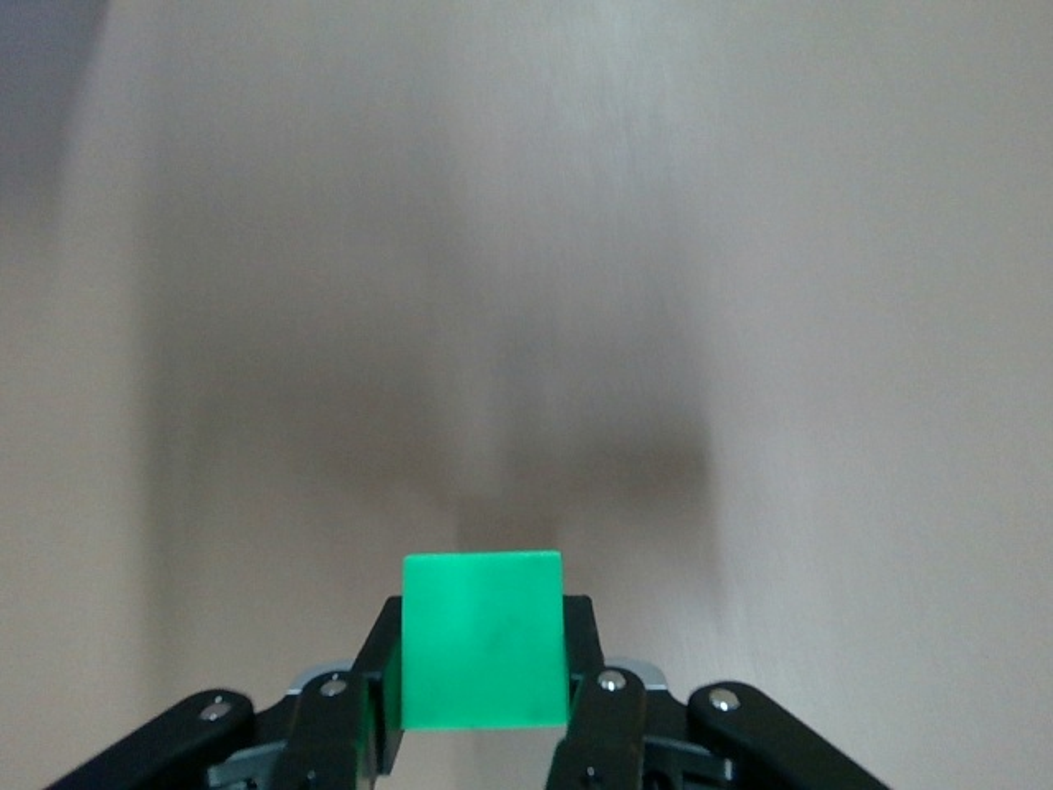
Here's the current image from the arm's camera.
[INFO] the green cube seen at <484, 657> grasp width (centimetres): 3.3
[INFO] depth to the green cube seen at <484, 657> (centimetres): 12.8
